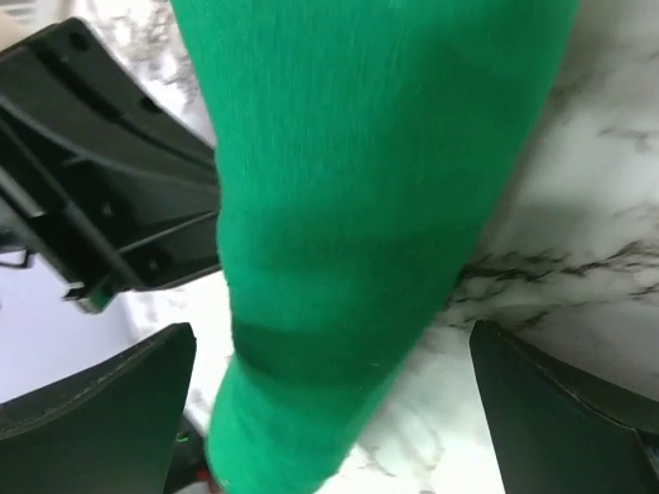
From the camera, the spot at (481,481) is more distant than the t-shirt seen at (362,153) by 7.8 cm.
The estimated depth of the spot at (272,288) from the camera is 11.6 cm.
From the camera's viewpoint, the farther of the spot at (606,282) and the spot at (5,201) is the spot at (5,201).
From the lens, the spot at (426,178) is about 9.4 cm away.
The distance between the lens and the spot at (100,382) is 9.9 cm.
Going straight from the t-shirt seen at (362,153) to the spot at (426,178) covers 1.3 cm.
